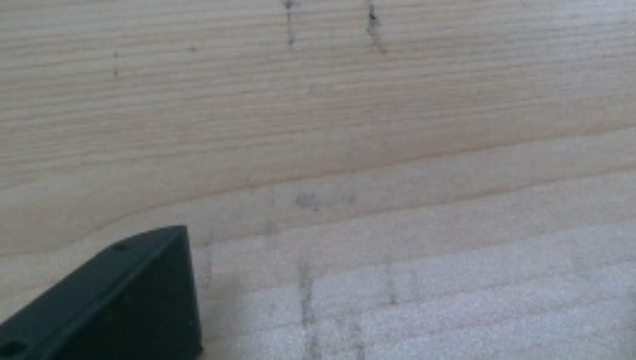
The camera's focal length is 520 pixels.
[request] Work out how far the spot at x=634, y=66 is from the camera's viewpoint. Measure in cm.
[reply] about 12cm
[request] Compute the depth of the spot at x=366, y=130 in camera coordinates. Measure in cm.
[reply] about 12cm
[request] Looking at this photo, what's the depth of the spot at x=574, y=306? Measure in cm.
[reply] about 9cm
